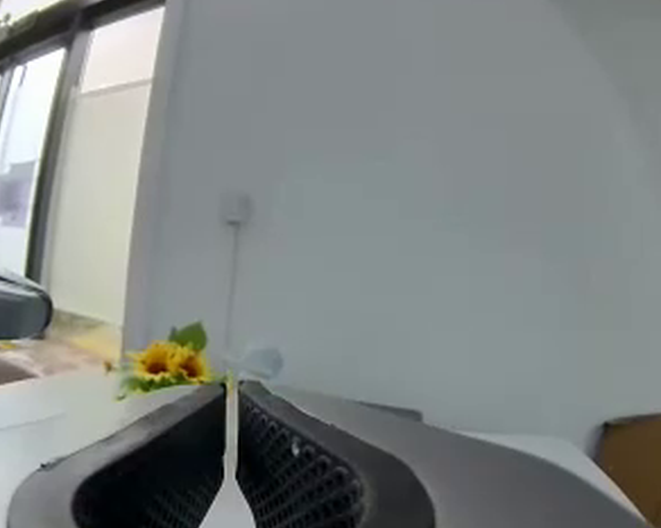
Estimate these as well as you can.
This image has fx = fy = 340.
Question: Find the depth of the spot at pixel column 451, row 232. No need to be exact.
Answer: approximately 0.89 metres

Question: Is the gap between the camera and the spot at pixel column 490, row 381 smaller than 0.69 metres?
Answer: no

Question: Which lies at the greater depth: the spot at pixel column 234, row 243 or the spot at pixel column 127, row 368?
Answer: the spot at pixel column 234, row 243

Question: What's the distance to the spot at pixel column 284, row 23 from the camera position? No need to be exact.
Answer: approximately 0.95 metres

Question: distance from the spot at pixel column 159, row 125 to the spot at pixel column 451, row 232? No need to be exact.
Answer: approximately 0.96 metres

Question: If I drew a straight line from the spot at pixel column 234, row 243 to the spot at pixel column 127, row 368, how long would it be? No need to be exact.
Answer: approximately 0.50 metres

